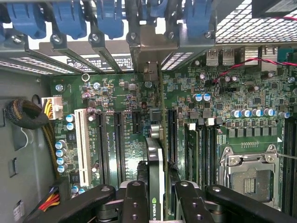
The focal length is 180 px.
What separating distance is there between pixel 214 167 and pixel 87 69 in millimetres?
181

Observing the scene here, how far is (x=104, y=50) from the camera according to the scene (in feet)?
0.35

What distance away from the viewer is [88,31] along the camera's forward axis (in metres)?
0.10

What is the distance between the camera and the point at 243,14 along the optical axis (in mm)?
108

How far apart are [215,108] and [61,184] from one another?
193 millimetres

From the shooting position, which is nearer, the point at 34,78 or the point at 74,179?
the point at 34,78

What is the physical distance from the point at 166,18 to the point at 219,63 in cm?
12.4

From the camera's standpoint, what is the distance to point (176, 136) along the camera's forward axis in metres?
0.21

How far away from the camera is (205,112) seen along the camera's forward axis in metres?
0.21

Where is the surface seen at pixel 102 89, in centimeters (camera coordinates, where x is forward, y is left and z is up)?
(20.7, 5.2, 2.7)

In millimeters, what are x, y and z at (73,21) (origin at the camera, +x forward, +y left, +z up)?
(83, 34, 43)

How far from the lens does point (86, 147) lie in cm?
20.1

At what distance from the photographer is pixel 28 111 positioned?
159 millimetres

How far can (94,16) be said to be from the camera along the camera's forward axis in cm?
9.1

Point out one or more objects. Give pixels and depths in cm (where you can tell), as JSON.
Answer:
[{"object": "motherboard", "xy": [115, 97], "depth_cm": 20.8}, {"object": "gpu", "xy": [156, 162]}]

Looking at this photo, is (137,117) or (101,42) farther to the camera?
(137,117)

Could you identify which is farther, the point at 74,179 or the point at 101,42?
the point at 74,179

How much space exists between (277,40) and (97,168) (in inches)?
8.91
